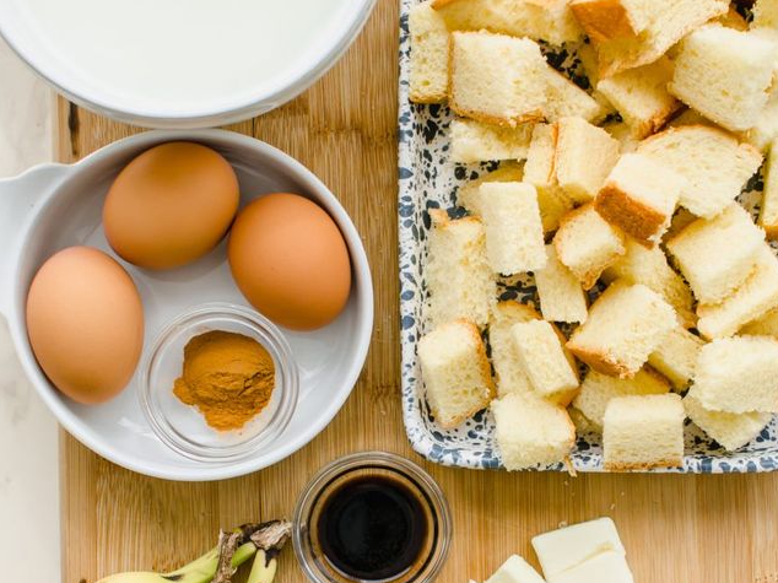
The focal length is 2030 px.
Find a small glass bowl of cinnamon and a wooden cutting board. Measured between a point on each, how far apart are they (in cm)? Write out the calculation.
Small glass bowl of cinnamon: pixel (219, 384), depth ≈ 74.7 cm
Wooden cutting board: pixel (491, 513), depth ≈ 76.9 cm
Difference across the image ≈ 11.2 cm
Depth difference = 76.9 − 74.7 = 2.2 cm
Straight-line distance = √(difference across the image² + depth difference²) = √(11.2² + 2.2²) = 11.4 cm
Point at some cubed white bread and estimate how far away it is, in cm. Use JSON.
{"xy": [704, 165], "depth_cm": 73.8}
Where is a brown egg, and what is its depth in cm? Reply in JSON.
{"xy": [85, 324], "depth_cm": 70.9}
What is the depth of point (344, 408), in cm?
76.8
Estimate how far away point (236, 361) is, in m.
0.748
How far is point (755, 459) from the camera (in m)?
0.744
